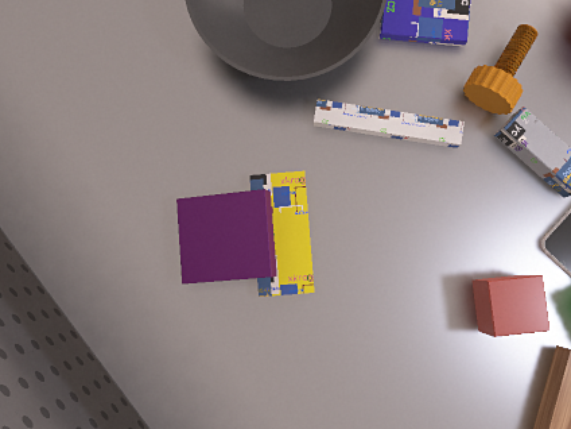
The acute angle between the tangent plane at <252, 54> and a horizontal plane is 45°.
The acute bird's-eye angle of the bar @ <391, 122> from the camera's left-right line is 9°.
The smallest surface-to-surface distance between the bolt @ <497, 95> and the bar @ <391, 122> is 2.5 cm.
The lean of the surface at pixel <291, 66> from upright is 43°.
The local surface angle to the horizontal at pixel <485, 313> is 89°.
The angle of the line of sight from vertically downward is 6°.
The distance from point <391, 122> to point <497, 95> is 9.4 cm.
